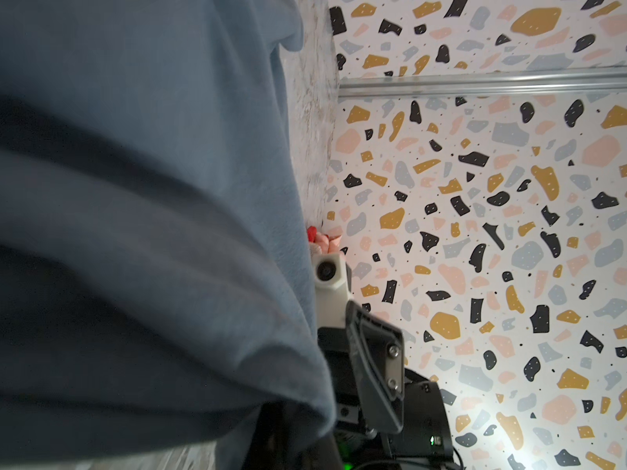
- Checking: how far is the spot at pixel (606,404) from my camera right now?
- About 23 in.
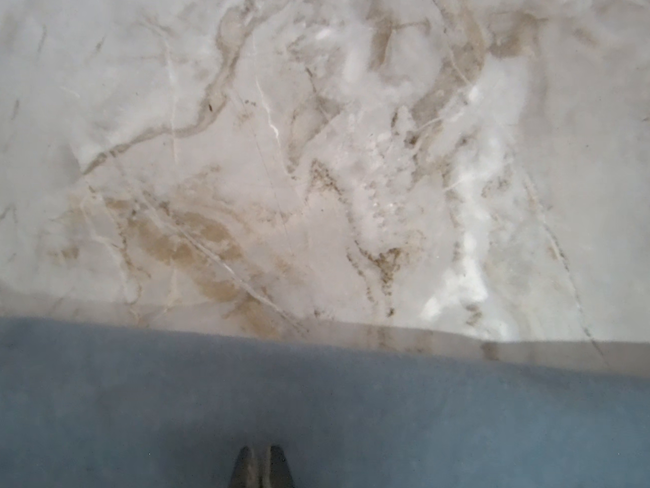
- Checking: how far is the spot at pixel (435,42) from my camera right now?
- About 6 in.
